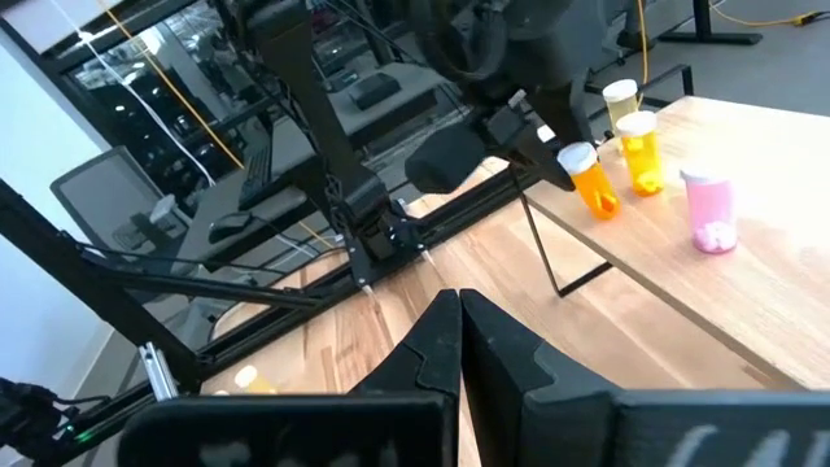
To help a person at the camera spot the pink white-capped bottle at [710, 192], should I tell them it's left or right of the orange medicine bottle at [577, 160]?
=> right
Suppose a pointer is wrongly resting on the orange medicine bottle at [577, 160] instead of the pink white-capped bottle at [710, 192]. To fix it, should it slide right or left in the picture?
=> right
